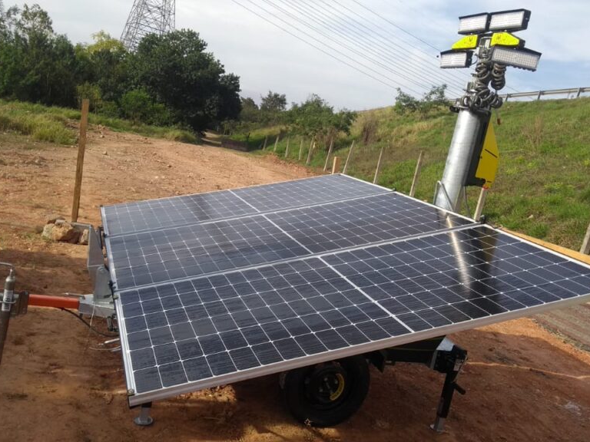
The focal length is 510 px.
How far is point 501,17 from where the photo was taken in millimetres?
7361

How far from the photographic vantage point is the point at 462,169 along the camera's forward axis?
7.78 metres

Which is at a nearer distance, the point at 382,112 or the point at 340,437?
the point at 340,437

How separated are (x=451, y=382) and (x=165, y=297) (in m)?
3.11

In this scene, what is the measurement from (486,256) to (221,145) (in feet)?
145

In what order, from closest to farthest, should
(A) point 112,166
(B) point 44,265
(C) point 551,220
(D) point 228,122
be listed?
(B) point 44,265 < (C) point 551,220 < (A) point 112,166 < (D) point 228,122

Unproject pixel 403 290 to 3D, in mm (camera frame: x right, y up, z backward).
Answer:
(1041, -666, -4892)

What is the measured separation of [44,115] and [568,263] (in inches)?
1197

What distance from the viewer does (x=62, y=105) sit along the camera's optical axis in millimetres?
43213

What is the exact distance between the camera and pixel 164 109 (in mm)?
46917

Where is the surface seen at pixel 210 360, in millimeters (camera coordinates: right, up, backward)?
(-647, -1063, -3904)

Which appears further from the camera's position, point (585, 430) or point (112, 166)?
point (112, 166)

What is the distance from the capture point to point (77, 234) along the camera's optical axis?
1067cm

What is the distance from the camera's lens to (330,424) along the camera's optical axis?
525 cm

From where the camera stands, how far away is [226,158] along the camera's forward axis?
104 ft

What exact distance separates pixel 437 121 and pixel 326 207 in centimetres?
2917

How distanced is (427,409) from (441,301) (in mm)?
2270

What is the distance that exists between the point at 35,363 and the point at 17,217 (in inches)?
274

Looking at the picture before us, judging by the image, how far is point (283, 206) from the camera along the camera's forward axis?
8095 mm

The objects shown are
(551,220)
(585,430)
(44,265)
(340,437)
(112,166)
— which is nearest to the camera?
(340,437)

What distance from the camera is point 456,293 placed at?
15.6 feet

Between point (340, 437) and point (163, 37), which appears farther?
point (163, 37)

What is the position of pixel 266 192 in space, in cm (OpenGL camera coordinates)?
(-50, 50, -920)
